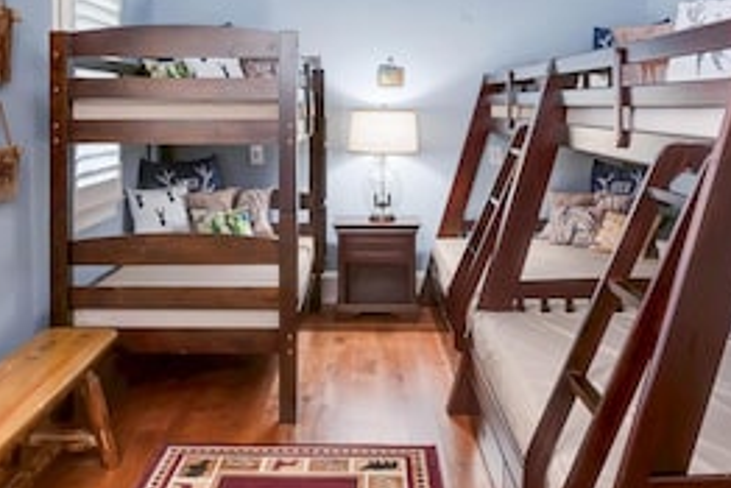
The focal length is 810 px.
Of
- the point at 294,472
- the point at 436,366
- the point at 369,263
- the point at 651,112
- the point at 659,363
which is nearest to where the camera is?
the point at 659,363

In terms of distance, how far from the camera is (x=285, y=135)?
10.8 ft

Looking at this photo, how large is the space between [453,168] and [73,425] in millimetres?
2941

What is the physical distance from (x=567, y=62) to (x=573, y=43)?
8.47 ft

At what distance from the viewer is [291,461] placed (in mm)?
3178

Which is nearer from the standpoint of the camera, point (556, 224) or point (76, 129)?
point (76, 129)

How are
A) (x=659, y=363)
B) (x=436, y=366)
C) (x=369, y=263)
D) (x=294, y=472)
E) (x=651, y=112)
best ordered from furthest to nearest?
(x=369, y=263) > (x=436, y=366) > (x=294, y=472) > (x=651, y=112) > (x=659, y=363)

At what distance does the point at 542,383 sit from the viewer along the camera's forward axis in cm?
257

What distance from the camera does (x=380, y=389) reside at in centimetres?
398

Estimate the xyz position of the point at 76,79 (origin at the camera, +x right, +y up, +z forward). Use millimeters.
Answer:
(-1214, 696, 3312)

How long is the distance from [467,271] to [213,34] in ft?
5.84

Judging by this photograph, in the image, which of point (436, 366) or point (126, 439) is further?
point (436, 366)

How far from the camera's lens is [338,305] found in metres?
5.19

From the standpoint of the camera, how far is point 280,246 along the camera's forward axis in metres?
3.41

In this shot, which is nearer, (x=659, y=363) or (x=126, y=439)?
(x=659, y=363)

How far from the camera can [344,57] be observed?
5.30 metres

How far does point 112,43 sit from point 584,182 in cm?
322

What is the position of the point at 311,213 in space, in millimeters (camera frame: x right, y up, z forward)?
(-352, 216, 5207)

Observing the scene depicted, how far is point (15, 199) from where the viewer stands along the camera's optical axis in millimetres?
3176

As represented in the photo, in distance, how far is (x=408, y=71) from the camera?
531 cm

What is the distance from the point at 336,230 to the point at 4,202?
2354 millimetres

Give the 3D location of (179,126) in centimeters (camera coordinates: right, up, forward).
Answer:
(-76, 49, 327)

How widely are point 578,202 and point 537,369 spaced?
94.6 inches
